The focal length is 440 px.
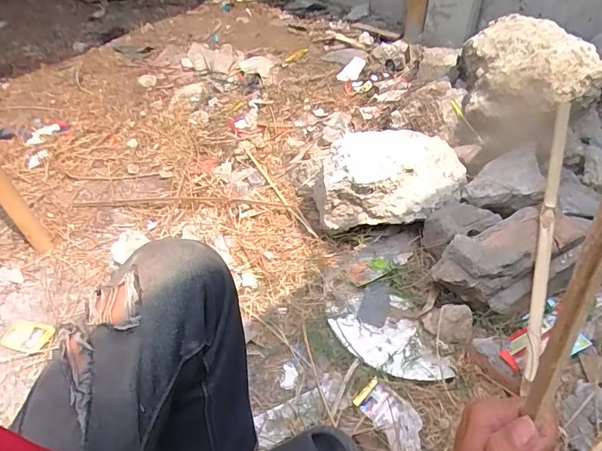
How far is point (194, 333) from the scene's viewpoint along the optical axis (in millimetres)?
448

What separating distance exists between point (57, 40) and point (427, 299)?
1.799 meters

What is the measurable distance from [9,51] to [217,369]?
6.262 feet

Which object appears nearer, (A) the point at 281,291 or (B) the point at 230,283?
(B) the point at 230,283

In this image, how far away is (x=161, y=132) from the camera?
139.5 cm

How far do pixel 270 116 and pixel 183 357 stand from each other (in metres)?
1.096

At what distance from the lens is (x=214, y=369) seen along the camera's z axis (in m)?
0.490

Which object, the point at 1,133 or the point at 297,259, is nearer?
the point at 297,259

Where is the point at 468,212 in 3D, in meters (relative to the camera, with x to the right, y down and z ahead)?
(0.359, -0.027, 0.942)

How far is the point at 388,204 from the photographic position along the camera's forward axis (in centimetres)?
98.0

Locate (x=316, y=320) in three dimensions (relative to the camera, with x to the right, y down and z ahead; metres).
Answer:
(0.033, 0.204, 0.941)

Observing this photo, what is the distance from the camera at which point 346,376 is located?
0.852m

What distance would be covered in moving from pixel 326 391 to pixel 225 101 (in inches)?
39.92

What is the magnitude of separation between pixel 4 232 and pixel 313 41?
131.0 cm

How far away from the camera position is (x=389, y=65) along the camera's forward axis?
1574 millimetres

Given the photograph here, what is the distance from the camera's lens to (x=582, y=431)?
74.7 cm

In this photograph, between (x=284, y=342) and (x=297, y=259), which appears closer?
(x=284, y=342)

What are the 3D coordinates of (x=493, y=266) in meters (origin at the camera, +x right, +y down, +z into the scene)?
(0.361, 0.077, 0.823)

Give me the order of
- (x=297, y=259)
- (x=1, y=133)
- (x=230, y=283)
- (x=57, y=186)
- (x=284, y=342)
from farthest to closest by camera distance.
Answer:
(x=1, y=133) > (x=57, y=186) > (x=297, y=259) > (x=284, y=342) > (x=230, y=283)

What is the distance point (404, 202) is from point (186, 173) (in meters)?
0.647

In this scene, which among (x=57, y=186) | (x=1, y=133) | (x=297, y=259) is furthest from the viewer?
(x=1, y=133)

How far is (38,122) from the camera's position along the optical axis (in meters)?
1.421

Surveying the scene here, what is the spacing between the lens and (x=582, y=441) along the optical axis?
2.401 ft
